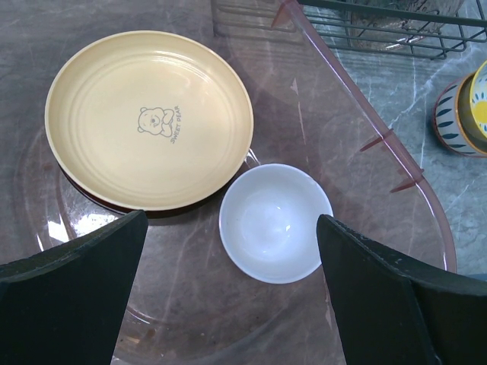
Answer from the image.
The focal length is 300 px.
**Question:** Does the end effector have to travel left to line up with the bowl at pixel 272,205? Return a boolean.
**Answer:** false

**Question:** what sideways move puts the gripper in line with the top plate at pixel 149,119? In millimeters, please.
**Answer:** left by 95 mm

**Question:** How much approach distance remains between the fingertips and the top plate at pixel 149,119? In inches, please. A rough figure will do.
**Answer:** 7 in

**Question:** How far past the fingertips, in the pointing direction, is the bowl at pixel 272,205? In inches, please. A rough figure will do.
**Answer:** 4 in

